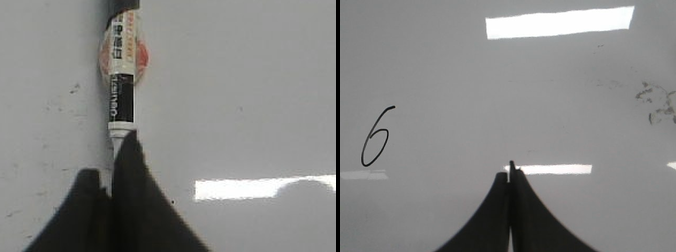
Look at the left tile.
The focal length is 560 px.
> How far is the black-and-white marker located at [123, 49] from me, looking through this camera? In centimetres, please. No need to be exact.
About 32 cm.
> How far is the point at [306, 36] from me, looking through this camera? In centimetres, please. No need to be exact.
About 35 cm.
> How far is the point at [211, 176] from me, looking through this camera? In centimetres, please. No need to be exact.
About 34 cm.
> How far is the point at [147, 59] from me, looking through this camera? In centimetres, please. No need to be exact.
About 35 cm.
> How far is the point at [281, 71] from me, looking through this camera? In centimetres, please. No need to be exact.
About 35 cm.
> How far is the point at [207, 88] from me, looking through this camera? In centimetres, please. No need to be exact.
About 35 cm.
